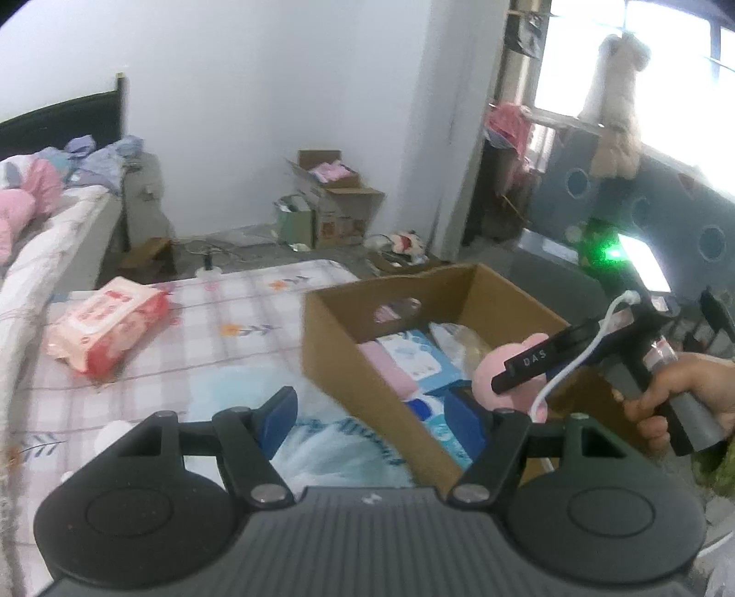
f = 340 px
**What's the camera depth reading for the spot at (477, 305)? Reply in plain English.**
Seen from the camera, the spot at (477, 305) lies at a depth of 0.51 m.

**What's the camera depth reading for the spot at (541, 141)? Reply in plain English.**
Seen from the camera, the spot at (541, 141) lies at a depth of 2.09 m.

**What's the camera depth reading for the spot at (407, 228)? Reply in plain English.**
Seen from the camera, the spot at (407, 228) lies at a depth of 1.73 m.

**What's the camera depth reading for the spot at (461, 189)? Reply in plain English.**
Seen from the camera, the spot at (461, 189) lies at a depth of 1.58 m.

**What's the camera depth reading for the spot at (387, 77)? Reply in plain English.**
Seen from the camera, the spot at (387, 77) lies at a depth of 1.41 m.

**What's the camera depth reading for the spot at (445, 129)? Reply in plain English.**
Seen from the camera, the spot at (445, 129) lies at a depth of 1.46 m.

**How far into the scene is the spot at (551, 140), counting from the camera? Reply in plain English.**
From the lens, the spot at (551, 140) is about 2.00 m away.

